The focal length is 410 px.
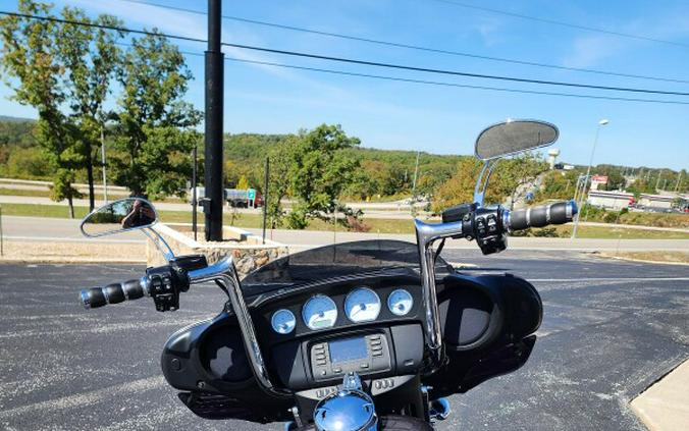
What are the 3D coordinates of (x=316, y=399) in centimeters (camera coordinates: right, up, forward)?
(-11, -74, 167)

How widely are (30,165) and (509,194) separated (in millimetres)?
62891

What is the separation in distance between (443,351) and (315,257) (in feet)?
2.64

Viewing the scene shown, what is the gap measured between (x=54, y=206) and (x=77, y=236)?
17723 mm

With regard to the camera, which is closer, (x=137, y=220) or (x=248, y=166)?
(x=137, y=220)

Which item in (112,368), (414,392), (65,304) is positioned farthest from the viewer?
(65,304)

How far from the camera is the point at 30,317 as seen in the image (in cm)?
570

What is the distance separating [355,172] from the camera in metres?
24.7

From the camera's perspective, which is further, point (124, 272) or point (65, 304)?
point (124, 272)

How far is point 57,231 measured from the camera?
15.7m

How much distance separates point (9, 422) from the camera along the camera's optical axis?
10.7ft

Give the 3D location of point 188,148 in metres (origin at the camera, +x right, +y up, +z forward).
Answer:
(-8.39, 3.61, 22.14)

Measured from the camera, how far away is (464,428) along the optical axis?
349cm

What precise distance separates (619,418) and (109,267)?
1002cm

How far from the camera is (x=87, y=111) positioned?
22125mm

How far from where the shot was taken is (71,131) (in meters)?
21.2

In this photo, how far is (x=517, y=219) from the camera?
1.36m

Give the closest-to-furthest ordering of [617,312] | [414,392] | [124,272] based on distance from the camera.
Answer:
[414,392]
[617,312]
[124,272]

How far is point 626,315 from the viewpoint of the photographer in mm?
7461

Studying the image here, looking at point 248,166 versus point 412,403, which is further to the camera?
point 248,166

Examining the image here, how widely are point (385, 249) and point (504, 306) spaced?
672mm

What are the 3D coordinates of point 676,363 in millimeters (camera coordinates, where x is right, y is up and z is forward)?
(4180, -1862, 5203)

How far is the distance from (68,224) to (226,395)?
19.8 metres
